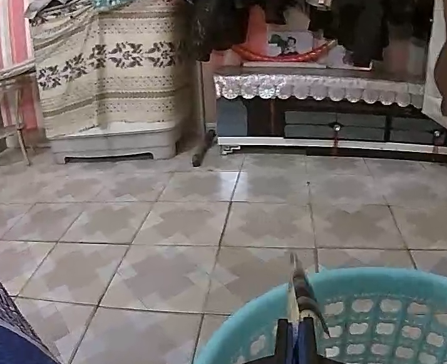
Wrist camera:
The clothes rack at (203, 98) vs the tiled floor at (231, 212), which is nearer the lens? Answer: The tiled floor.
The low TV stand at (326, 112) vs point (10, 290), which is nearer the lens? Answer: Point (10, 290).
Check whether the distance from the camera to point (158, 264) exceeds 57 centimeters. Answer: Yes.
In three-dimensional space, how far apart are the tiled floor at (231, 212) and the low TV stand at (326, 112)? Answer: 76.2 centimeters.
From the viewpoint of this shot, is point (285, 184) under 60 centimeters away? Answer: No.
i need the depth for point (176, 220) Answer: 138.7 centimeters.
